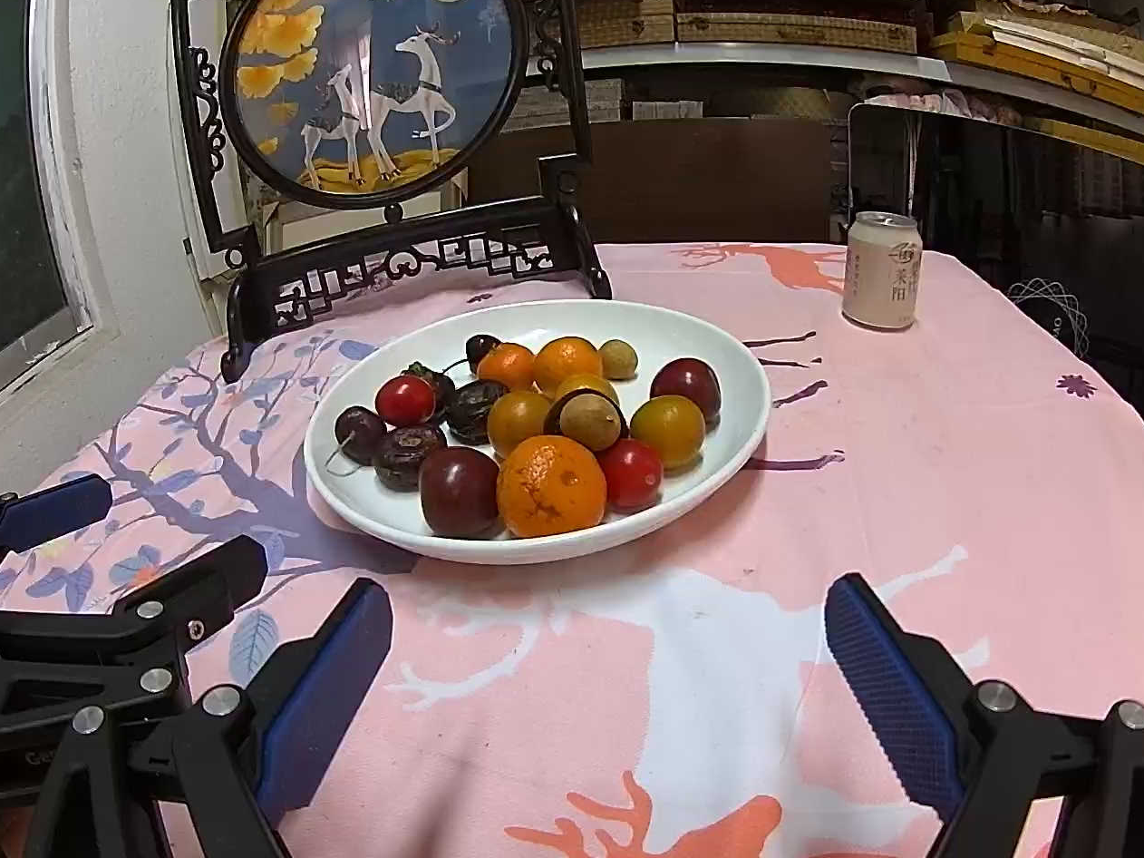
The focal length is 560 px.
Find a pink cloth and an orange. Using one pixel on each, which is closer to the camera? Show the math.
Pink cloth: pixel (622, 762), depth ≈ 15.5 cm
Orange: pixel (552, 483), depth ≈ 21.0 cm
Comparison: 15.5 < 21.0
Answer: pink cloth
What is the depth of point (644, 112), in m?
1.10
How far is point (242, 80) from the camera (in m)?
0.36
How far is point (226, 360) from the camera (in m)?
0.44
